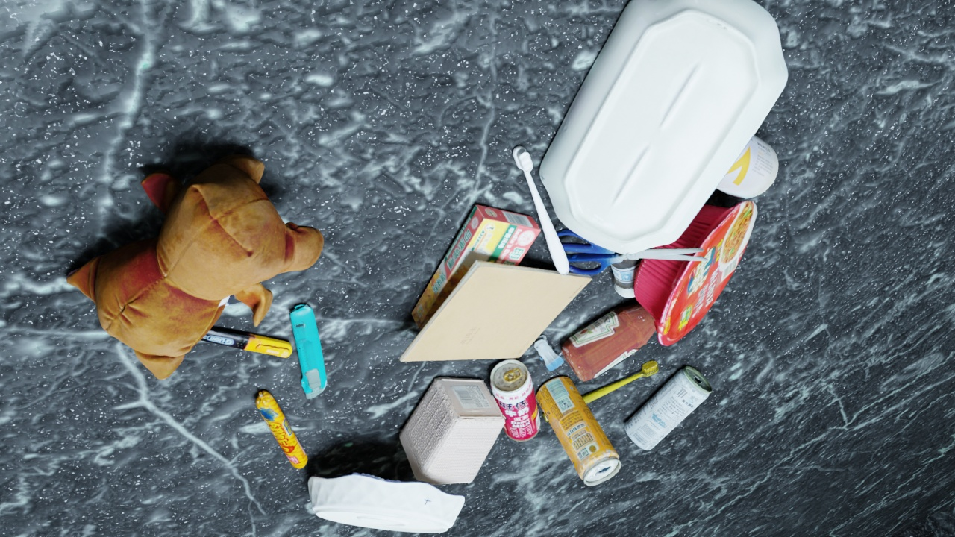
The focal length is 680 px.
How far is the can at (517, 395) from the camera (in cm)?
91.6
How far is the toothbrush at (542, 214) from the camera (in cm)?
71.7
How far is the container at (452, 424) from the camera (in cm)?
87.6
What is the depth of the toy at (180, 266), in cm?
56.0
